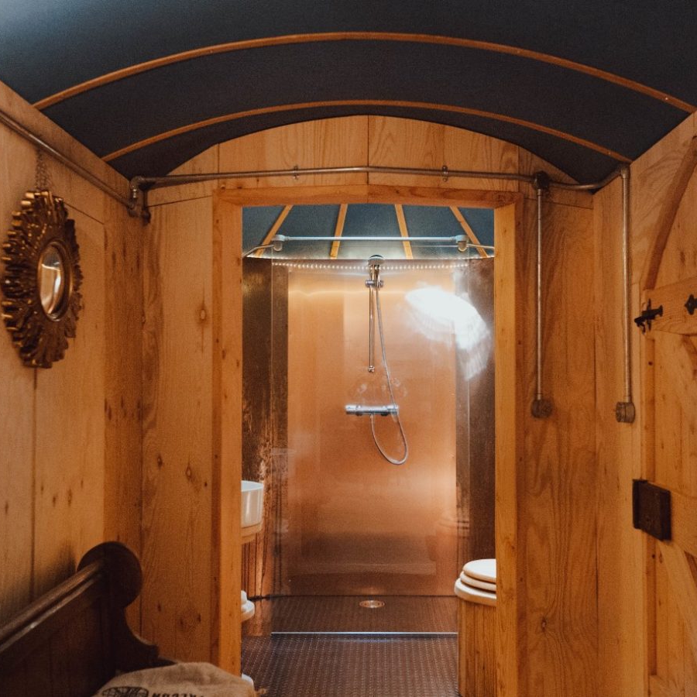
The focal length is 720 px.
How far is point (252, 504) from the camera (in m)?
4.03
